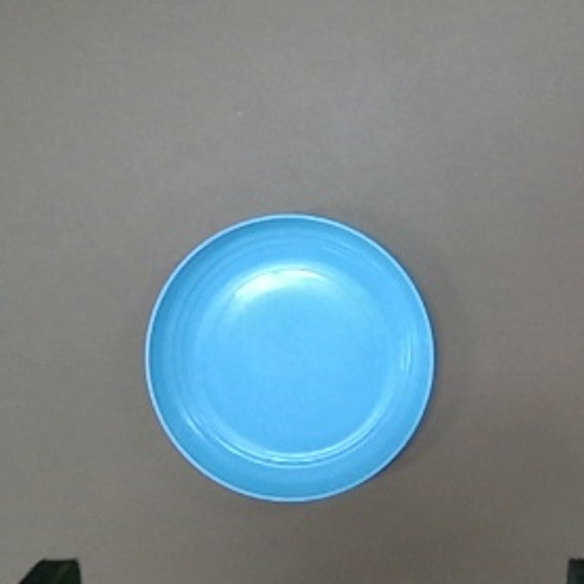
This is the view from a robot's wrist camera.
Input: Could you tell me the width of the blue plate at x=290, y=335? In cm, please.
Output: ~19.7 centimetres.
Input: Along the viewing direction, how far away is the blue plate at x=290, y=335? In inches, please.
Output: ~22.8 inches.
